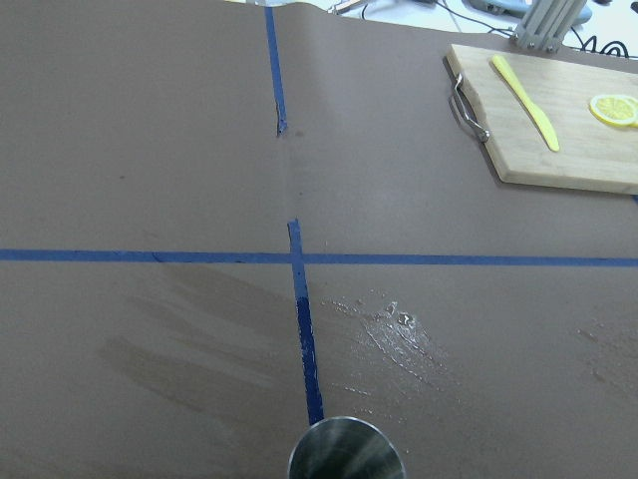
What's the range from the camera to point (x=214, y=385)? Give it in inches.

12.1 inches.

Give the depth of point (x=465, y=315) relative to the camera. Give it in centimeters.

Somewhere near 38.1 centimeters.

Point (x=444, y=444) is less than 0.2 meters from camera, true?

no

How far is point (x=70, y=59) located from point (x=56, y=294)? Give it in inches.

About 11.1 inches.

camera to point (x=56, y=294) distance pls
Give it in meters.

About 0.322 meters.

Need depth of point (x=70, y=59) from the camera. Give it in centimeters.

About 47.6 centimeters.

